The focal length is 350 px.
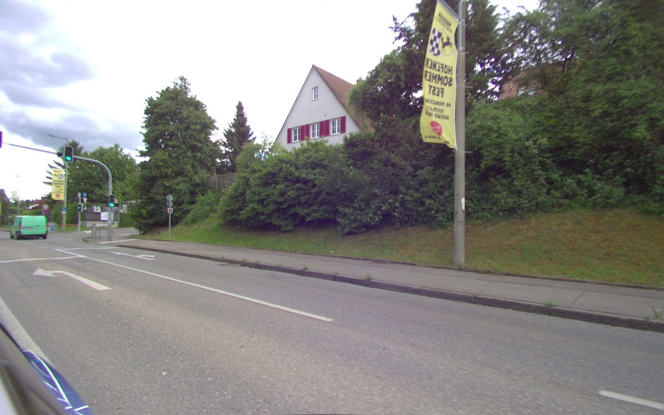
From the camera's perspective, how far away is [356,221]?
13530 mm

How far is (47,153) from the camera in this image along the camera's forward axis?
21.5 meters

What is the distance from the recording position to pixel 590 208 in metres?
9.83

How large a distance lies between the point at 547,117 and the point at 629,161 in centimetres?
251

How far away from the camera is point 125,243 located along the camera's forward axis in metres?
23.3

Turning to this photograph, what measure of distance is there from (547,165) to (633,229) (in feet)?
11.6

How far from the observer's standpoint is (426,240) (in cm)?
1145

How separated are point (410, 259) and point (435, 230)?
6.71 feet

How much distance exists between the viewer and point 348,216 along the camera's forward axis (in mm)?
14101

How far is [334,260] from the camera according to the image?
11659 mm

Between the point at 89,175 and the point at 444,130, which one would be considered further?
the point at 89,175

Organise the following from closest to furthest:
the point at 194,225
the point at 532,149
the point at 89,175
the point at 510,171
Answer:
the point at 532,149, the point at 510,171, the point at 194,225, the point at 89,175

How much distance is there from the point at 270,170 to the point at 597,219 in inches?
469

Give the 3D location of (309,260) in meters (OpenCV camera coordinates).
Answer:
(-0.61, 1.79, 11.62)

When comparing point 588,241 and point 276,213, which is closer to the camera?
point 588,241

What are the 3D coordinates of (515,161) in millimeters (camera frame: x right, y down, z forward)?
(5883, -1361, 10771)

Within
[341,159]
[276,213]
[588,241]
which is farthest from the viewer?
[276,213]

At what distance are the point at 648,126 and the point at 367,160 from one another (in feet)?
32.3

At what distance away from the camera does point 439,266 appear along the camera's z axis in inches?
376

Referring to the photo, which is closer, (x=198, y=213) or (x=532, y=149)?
(x=532, y=149)

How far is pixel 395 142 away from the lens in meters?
14.5

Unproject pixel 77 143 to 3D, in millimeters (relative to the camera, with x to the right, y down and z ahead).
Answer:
(-44526, -10988, 61663)

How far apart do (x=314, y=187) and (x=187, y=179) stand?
14.1 meters
